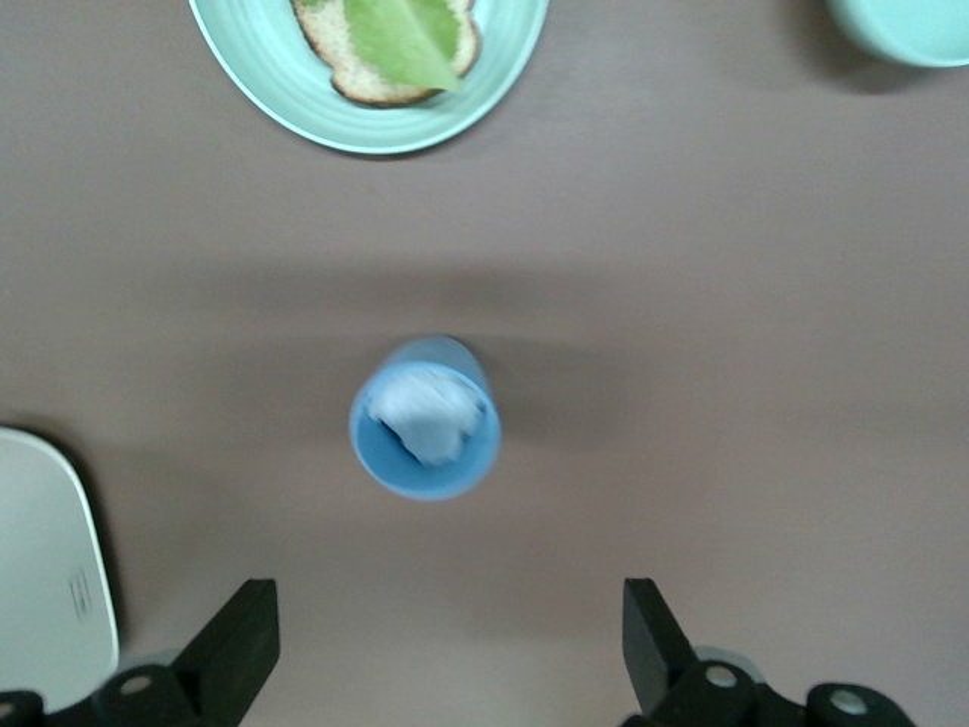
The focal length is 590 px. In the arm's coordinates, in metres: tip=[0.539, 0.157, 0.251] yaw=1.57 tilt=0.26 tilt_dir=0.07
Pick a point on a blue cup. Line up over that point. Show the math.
Blue cup: at (395, 468)
Going straight down, the gripper lands at: (463, 376)
Offset right in the picture ≈ -0.042 m
Offset up in the picture ≈ -0.059 m
Picture right, in the arm's axes = (cos(yaw), sin(yaw)) = (cos(1.57), sin(1.57)) = (0.001, 1.000)
Picture up, in the arm's axes = (-sin(yaw), cos(yaw)) = (-1.000, 0.001)
Move = offset right * picture right + offset up * picture up = -0.042 * (0.001, 1.000) + (-0.059) * (-1.000, 0.001) = (0.059, -0.042) m
Goal = tip + move = (0.539, 0.157) + (0.059, -0.042) = (0.598, 0.115) m
Distance to move = sqrt(0.059^2 + (-0.042)^2) = 0.072 m
Lined up already (within 0.02 m)? 0.072 >= 0.02, so no
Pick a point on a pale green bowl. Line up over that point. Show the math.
Pale green bowl: at (906, 31)
Going straight down, the gripper lands at: (463, 376)
Offset right in the picture ≈ 0.260 m
Offset up in the picture ≈ 0.179 m
Picture right, in the arm's axes = (cos(yaw), sin(yaw)) = (cos(1.57), sin(1.57)) = (0.001, 1.000)
Picture up, in the arm's axes = (-sin(yaw), cos(yaw)) = (-1.000, 0.001)
Move = offset right * picture right + offset up * picture up = 0.260 * (0.001, 1.000) + 0.179 * (-1.000, 0.001) = (-0.179, 0.260) m
Goal = tip + move = (0.539, 0.157) + (-0.179, 0.260) = (0.360, 0.417) m
Distance to move = sqrt((-0.179)^2 + 0.260^2) = 0.316 m
Lined up already (within 0.02 m)? 0.316 >= 0.02, so no
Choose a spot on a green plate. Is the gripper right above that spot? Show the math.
Green plate: at (253, 37)
Going straight down, the gripper lands at: (463, 376)
Offset right in the picture ≈ -0.117 m
Offset up in the picture ≈ 0.182 m
Picture right, in the arm's axes = (cos(yaw), sin(yaw)) = (cos(1.57), sin(1.57)) = (0.001, 1.000)
Picture up, in the arm's axes = (-sin(yaw), cos(yaw)) = (-1.000, 0.001)
Move = offset right * picture right + offset up * picture up = -0.117 * (0.001, 1.000) + 0.182 * (-1.000, 0.001) = (-0.182, -0.117) m
Goal = tip + move = (0.539, 0.157) + (-0.182, -0.117) = (0.357, 0.040) m
Distance to move = sqrt((-0.182)^2 + (-0.117)^2) = 0.216 m
Lined up (within 0.02 m)? 0.216 >= 0.02, so no
